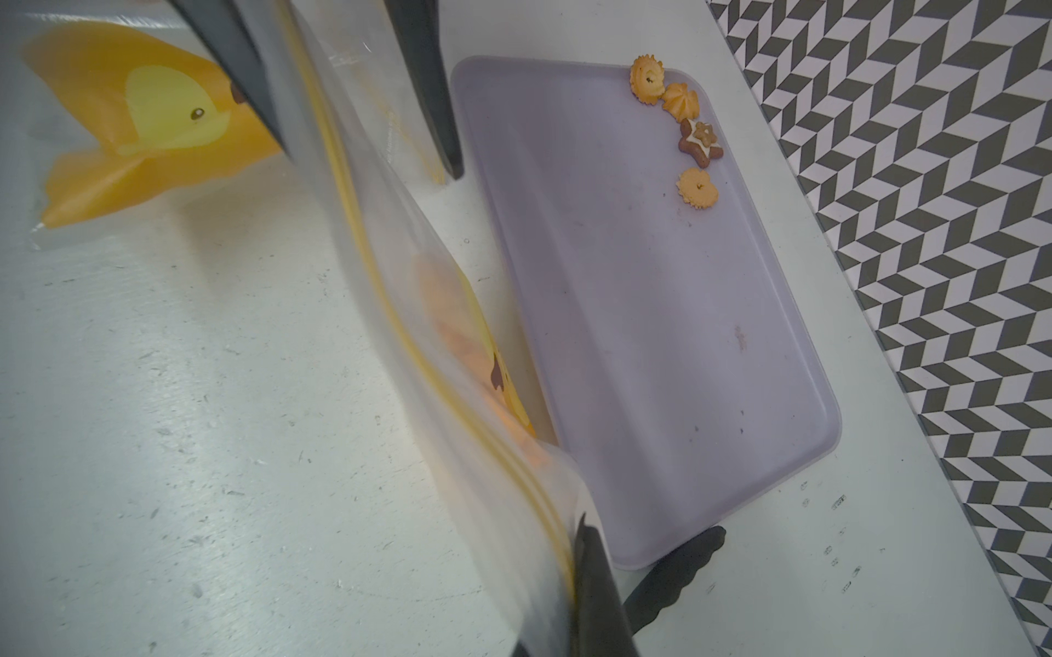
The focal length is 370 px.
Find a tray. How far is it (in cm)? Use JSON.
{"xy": [688, 395], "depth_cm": 31.7}
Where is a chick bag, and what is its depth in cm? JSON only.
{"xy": [177, 131], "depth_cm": 17.5}
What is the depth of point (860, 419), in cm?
38.9
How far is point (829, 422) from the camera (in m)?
0.372
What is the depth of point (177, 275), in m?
0.214
